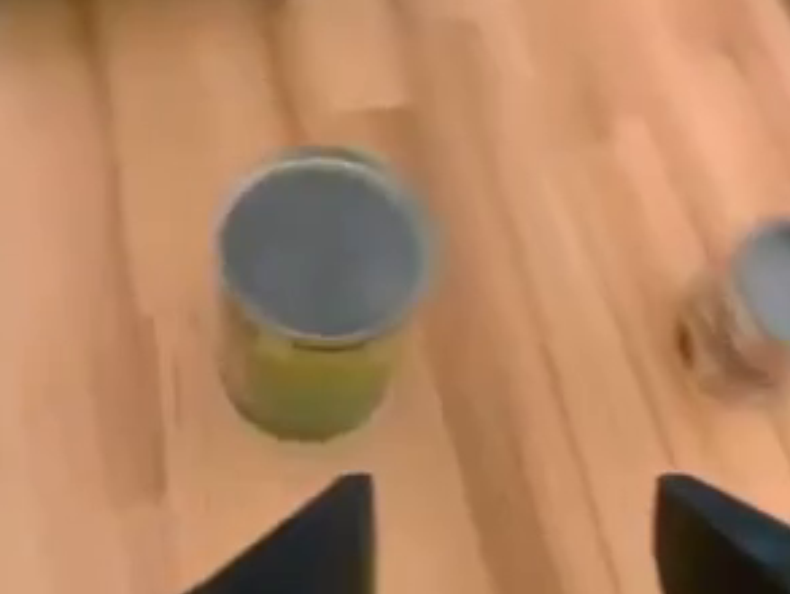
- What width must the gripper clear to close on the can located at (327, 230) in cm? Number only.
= 5.8
